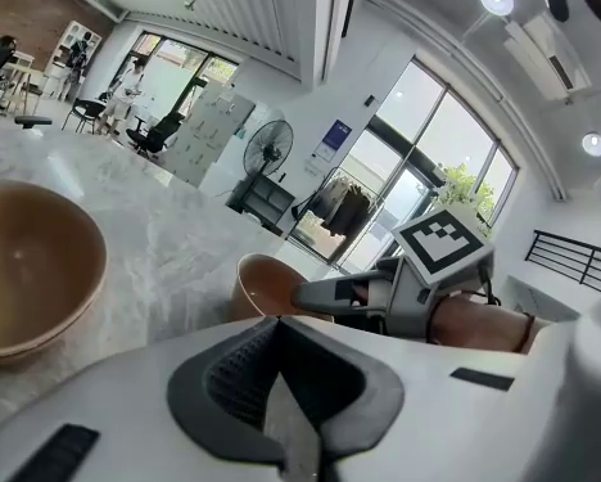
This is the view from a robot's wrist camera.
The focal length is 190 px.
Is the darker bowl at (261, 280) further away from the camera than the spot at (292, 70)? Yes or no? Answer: no
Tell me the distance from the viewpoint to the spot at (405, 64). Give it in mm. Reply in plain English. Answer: The depth of the spot at (405, 64) is 2614 millimeters.
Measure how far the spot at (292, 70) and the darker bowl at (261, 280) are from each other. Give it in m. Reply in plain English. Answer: distance from the spot at (292, 70) to the darker bowl at (261, 280) is roughly 3.756 meters
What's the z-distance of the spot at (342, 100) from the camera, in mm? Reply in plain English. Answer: Along the camera's viewing axis, the spot at (342, 100) is 2802 millimeters out.
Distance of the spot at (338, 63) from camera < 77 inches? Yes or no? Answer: no
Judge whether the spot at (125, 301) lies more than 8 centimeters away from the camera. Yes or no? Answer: yes
